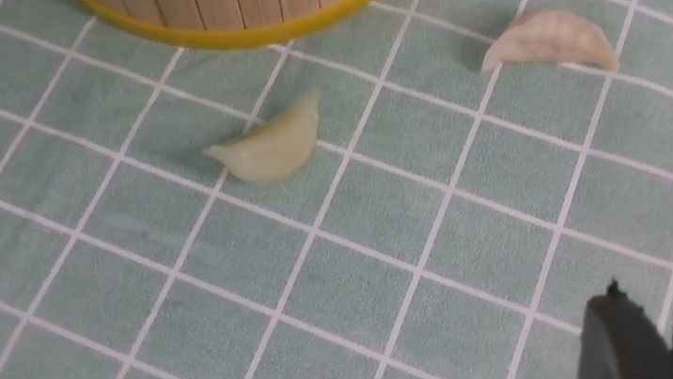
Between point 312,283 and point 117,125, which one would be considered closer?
point 312,283

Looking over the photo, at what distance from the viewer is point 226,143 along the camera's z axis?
359 mm

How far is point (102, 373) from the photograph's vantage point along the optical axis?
1.152ft

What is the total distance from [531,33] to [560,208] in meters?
0.078

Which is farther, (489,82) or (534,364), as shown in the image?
(489,82)

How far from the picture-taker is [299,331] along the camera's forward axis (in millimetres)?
353

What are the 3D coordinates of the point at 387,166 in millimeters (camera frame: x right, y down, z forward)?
(23, -10, 379)

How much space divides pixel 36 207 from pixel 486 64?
0.212 meters

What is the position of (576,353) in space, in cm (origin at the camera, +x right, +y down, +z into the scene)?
(9.5, 6.5, 34.5)

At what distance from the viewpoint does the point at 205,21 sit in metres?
0.382

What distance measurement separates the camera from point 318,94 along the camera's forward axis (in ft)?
1.241

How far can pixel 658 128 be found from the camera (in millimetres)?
379

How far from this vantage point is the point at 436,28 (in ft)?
1.325

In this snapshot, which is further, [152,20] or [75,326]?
[152,20]

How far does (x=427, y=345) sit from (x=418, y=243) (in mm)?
43

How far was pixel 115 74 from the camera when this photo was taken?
1.320ft

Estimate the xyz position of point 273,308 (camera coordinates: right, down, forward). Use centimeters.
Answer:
(-2.6, 5.0, 35.7)

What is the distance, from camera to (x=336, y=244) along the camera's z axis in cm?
36.7

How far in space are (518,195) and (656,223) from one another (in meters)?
0.057

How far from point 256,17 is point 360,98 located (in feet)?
0.198

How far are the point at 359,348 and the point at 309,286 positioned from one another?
3.3cm
